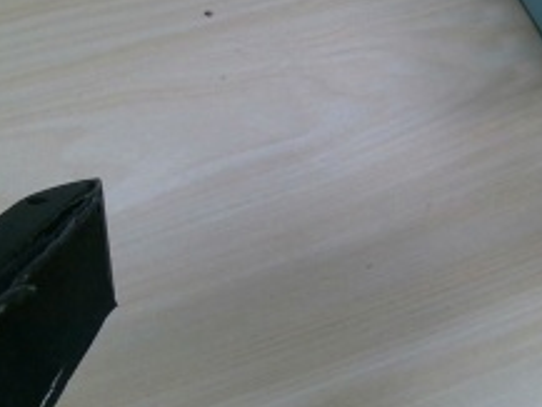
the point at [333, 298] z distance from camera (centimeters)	19.4
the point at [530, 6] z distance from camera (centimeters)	21.8
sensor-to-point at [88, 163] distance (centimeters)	21.1
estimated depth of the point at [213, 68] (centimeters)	22.1
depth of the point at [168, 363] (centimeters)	19.0
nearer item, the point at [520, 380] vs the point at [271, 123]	point at [520, 380]
